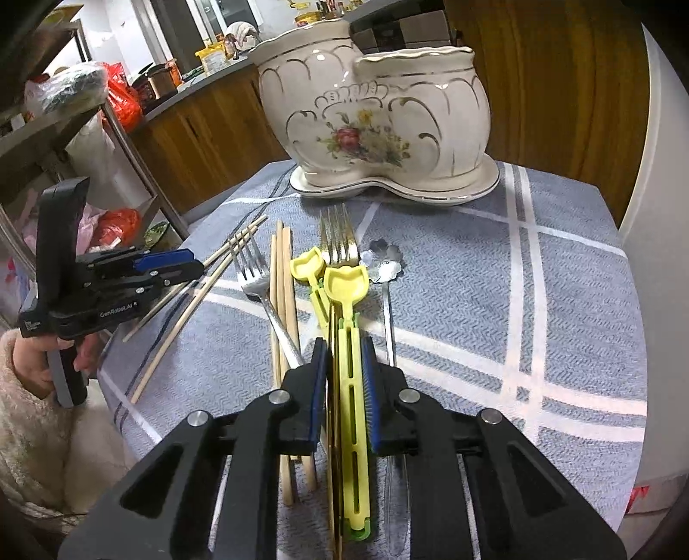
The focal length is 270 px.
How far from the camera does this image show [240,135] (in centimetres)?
125.1

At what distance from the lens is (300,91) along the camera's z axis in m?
0.143

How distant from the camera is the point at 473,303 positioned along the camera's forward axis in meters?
0.133

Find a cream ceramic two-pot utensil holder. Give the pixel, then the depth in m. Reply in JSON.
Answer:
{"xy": [370, 116], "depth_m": 0.144}

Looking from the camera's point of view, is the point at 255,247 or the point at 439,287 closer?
the point at 439,287

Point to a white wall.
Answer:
(659,258)

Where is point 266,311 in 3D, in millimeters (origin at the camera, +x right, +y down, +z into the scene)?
(-49, 19, 168)

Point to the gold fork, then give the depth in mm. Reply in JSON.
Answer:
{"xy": [339, 241], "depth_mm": 177}

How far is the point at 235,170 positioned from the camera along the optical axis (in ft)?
4.562

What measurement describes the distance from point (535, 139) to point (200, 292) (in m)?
0.509

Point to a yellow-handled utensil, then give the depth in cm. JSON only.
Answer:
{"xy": [344, 280], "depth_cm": 14.7}

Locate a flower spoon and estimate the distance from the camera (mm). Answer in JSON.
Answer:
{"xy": [385, 260], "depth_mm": 168}

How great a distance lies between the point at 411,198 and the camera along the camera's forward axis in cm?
17.3

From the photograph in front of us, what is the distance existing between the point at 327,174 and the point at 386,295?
0.377 ft

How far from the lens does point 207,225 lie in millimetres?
280

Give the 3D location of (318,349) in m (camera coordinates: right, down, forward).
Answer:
(-0.010, 0.028, 0.110)

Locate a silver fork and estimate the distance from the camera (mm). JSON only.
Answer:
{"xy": [254, 275], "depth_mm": 194}

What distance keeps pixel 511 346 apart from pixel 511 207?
119mm

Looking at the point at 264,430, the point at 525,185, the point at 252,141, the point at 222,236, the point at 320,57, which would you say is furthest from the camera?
the point at 252,141

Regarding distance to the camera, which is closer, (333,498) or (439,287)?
(333,498)

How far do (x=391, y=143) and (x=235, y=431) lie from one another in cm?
17.0

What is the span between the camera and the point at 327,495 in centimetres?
8.9

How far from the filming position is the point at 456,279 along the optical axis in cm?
14.6
